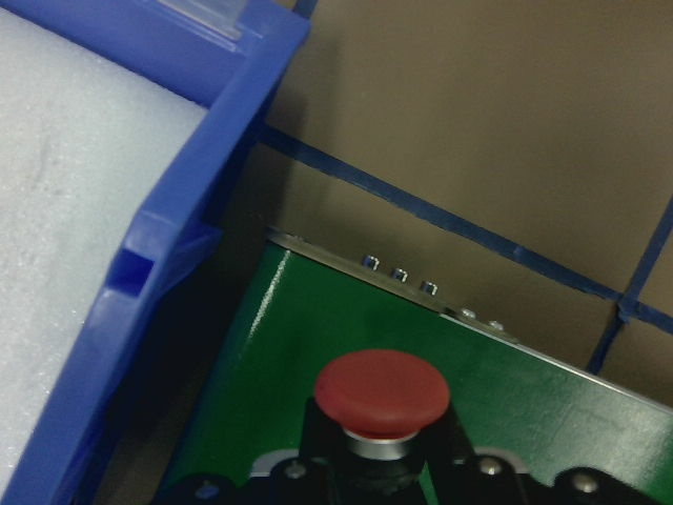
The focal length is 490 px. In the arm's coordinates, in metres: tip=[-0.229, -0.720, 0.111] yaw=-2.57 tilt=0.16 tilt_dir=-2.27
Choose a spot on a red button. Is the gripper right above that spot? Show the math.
Red button: pixel (384, 394)
Where the gripper would land: (377, 429)
Error right in the image ≈ -0.001 m
Error up in the image ≈ 0.017 m
Image right, in the arm's axes = (cos(yaw), sin(yaw)) = (cos(-2.57), sin(-2.57)) = (-0.841, -0.541)
Image up, in the arm's axes = (-sin(yaw), cos(yaw)) = (0.541, -0.841)
Move = error right · image right + error up · image up = -0.001 · (-0.841, -0.541) + 0.017 · (0.541, -0.841) = (0.010, -0.014) m
New position = tip + move = (-0.229, -0.720) + (0.010, -0.014) = (-0.219, -0.734) m
Distance to move = √(0.010² + (-0.014)²) = 0.017 m
Lined up (within 0.02 m)? 0.017 < 0.02, so yes
